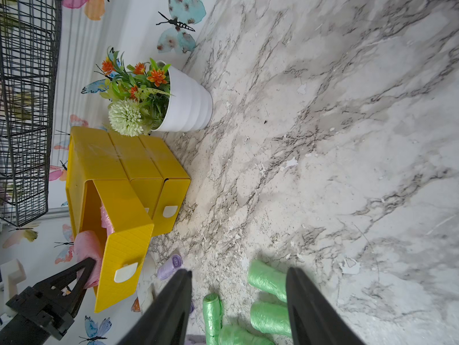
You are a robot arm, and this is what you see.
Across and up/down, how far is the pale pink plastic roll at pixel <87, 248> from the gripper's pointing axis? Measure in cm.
left: 28.0 cm / down: 19.8 cm
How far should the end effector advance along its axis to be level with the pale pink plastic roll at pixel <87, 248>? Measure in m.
0.202 m
